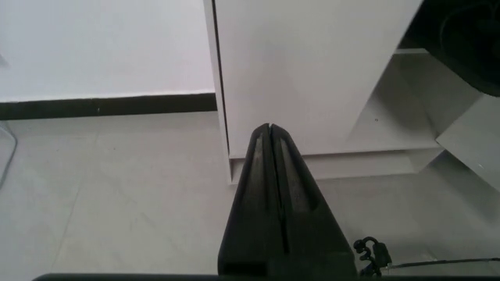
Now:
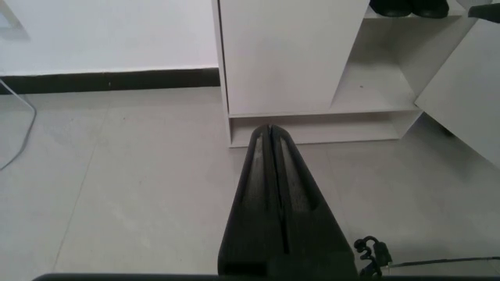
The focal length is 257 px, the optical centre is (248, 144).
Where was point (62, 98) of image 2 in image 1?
[47, 125]
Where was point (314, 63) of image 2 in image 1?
[327, 106]
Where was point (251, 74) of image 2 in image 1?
[254, 118]
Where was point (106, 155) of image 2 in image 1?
[93, 194]
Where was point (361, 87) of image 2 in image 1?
[376, 120]
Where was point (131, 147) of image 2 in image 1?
[121, 184]
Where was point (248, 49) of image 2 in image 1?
[250, 93]
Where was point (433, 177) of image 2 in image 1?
[456, 220]
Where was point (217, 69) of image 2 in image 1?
[216, 94]
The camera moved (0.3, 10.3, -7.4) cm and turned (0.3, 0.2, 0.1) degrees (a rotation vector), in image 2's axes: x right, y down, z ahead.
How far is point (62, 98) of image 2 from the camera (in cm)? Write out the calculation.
Match in image 1: (47, 125)
Lens distortion: small
With the camera's turn undone = (47, 125) rotated by (-0.3, -0.2, -0.1) degrees = (46, 127)
Disparity in y = 127 − 98 = 29 px
Pixels from centre = 127 − 144 = -17 px
Depth = (focal length × move down − pixels from centre × move ahead) ÷ disparity = (257 × 10.3 − (-17) × (-7.4)) ÷ 29 = (2647.1 − 125.8) ÷ 29 = 2521.3 ÷ 29 = 86.9 cm
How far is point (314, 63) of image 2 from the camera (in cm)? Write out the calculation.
Match in image 1: (327, 106)
Lens distortion: small
With the camera's turn undone = (327, 106) rotated by (-0.3, -0.2, -0.1) degrees = (326, 107)
Disparity in y = 107 − 63 = 44 px
Pixels from centre = 107 − 144 = -37 px
Depth = (focal length × move down − pixels from centre × move ahead) ÷ disparity = (257 × 10.3 − (-37) × (-7.4)) ÷ 44 = (2647.1 − 273.8) ÷ 44 = 2373.3 ÷ 44 = 53.9 cm
